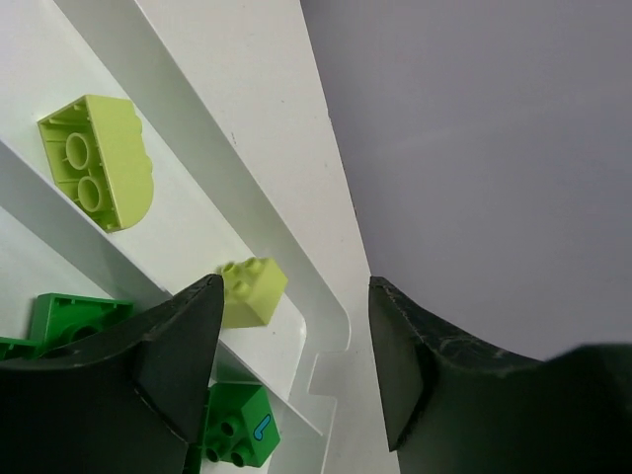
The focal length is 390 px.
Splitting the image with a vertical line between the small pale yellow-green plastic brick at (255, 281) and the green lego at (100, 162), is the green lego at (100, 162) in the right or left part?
left
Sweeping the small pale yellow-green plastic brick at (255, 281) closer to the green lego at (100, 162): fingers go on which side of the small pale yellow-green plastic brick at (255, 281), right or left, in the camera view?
right
